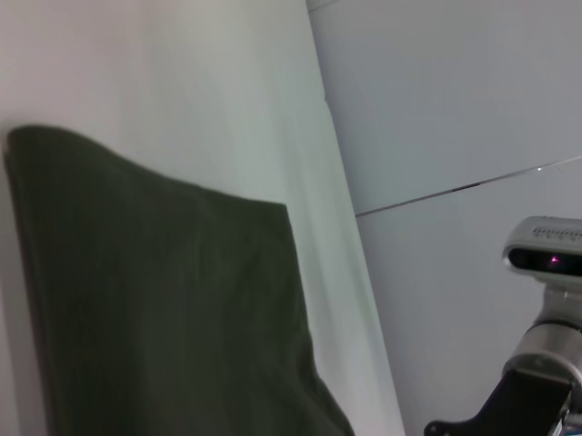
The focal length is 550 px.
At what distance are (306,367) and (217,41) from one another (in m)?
0.30

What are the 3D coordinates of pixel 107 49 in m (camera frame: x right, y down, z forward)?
(-0.105, -0.103, 0.332)

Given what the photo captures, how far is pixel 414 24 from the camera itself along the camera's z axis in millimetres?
946

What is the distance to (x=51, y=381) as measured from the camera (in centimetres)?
21.2

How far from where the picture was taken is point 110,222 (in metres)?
0.26

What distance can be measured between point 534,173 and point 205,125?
2.029ft

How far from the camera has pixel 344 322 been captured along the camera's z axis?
0.68 m

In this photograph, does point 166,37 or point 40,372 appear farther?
point 166,37

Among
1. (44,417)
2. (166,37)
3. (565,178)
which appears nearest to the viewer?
(44,417)

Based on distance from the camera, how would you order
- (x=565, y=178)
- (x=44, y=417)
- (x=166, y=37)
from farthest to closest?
(x=565, y=178), (x=166, y=37), (x=44, y=417)

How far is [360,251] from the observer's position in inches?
35.26

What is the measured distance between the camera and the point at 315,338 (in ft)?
1.82

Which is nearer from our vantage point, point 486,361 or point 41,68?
point 41,68

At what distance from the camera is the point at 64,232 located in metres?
0.23

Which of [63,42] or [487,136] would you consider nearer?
[63,42]

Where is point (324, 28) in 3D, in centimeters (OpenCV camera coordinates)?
(7.0, -34.9, 100.3)

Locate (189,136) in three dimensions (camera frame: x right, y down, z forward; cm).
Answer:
(-7.0, -6.2, 40.5)

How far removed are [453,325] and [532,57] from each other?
440mm

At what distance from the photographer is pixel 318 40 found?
3.294 ft

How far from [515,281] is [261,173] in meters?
0.52

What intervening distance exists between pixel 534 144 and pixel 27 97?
0.79 metres

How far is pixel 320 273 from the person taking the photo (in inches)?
24.96

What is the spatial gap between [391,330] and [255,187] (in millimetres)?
501
